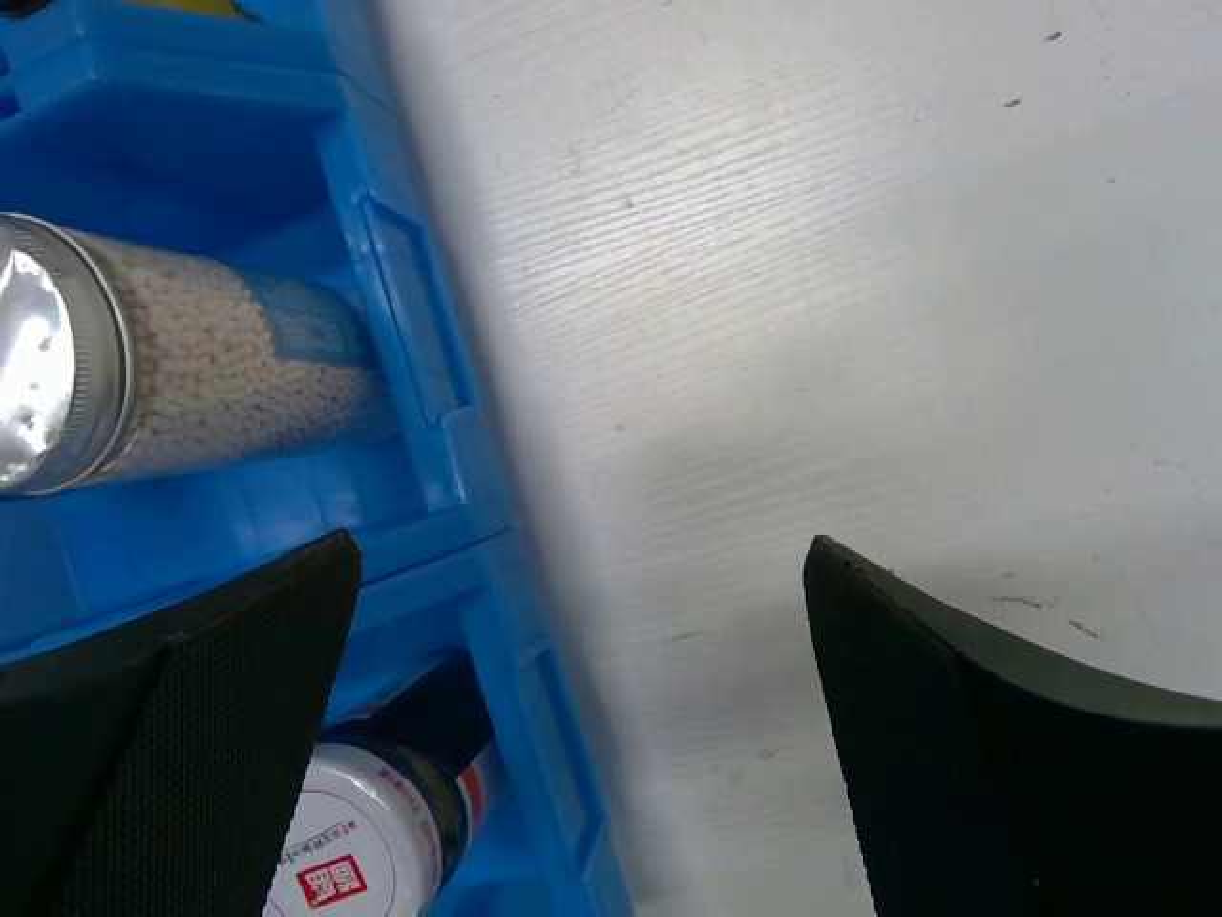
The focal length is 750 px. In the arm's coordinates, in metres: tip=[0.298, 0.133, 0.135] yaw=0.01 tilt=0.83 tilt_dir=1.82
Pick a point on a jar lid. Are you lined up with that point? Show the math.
Jar lid: at (354, 870)
Going straight down, the gripper lands at: (680, 489)
Error right in the picture ≈ -0.072 m
Error up in the picture ≈ -0.096 m
Picture right, in the arm's axes = (cos(yaw), sin(yaw)) = (cos(0.01), sin(0.01)) = (1.000, 0.010)
Picture up, in the arm's axes = (-sin(yaw), cos(yaw)) = (-0.010, 1.000)
Move = error right × picture right + error up × picture up = -0.072 × (1.000, 0.010) + (-0.096) × (-0.010, 1.000) = (-0.071, -0.097) m
Target = tip + move = (0.298, 0.133) + (-0.071, -0.097) = (0.227, 0.036) m
Distance to move = √((-0.071)² + (-0.097)²) = 0.120 m
Lined up (within 0.02 m)? 0.120 ≥ 0.02, so no
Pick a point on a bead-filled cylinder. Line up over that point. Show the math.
Bead-filled cylinder: at (212, 365)
Going straight down, the gripper lands at: (680, 489)
Error right in the picture ≈ -0.092 m
Error up in the picture ≈ 0.039 m
Picture right, in the arm's axes = (cos(yaw), sin(yaw)) = (cos(0.01), sin(0.01)) = (1.000, 0.010)
Picture up, in the arm's axes = (-sin(yaw), cos(yaw)) = (-0.010, 1.000)
Move = error right × picture right + error up × picture up = -0.092 × (1.000, 0.010) + 0.039 × (-0.010, 1.000) = (-0.092, 0.038) m
Target = tip + move = (0.298, 0.133) + (-0.092, 0.038) = (0.206, 0.171) m
Distance to move = √((-0.092)² + 0.038²) = 0.100 m
Lined up to begin with (within 0.02 m)? 0.100 ≥ 0.02, so no
